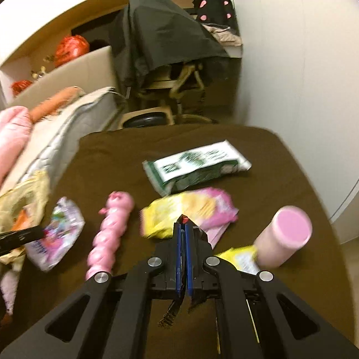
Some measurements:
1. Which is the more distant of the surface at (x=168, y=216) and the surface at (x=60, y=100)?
surface at (x=60, y=100)
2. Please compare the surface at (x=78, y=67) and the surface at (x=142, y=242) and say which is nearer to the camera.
surface at (x=142, y=242)
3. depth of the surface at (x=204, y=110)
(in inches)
62.6
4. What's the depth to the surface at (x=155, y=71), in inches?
35.6
